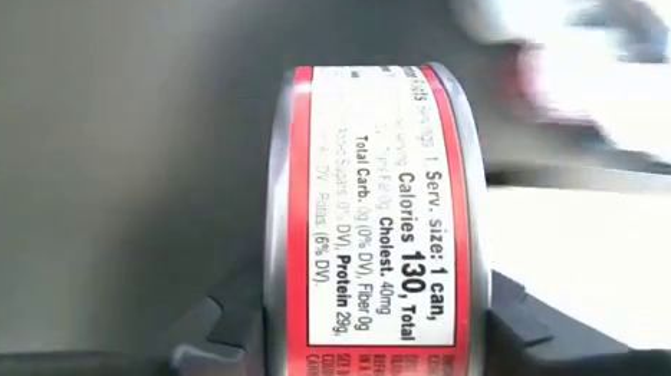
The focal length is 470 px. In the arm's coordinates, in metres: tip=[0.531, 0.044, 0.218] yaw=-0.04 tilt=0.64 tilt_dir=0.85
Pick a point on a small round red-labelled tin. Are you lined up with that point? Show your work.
Small round red-labelled tin: at (371, 227)
Where the gripper would land, going straight down: (192, 241)
Error right in the image ≈ -0.020 m (measured in the arm's xy plane; from this camera angle, the point appears right of the landing spot)
Error up in the image ≈ 0.006 m
Image right, in the arm's axes = (cos(yaw), sin(yaw)) = (cos(-0.04), sin(-0.04)) = (0.999, -0.040)
Image up, in the arm's axes = (-sin(yaw), cos(yaw)) = (0.040, 0.999)
Move = error right × image right + error up × image up = -0.020 × (0.999, -0.040) + 0.006 × (0.040, 0.999) = (-0.020, 0.007) m
New position = tip + move = (0.531, 0.044) + (-0.020, 0.007) = (0.511, 0.051) m
Distance to move = √((-0.020)² + 0.007²) = 0.021 m
Lined up (within 0.02 m)? 0.021 ≥ 0.02, so no
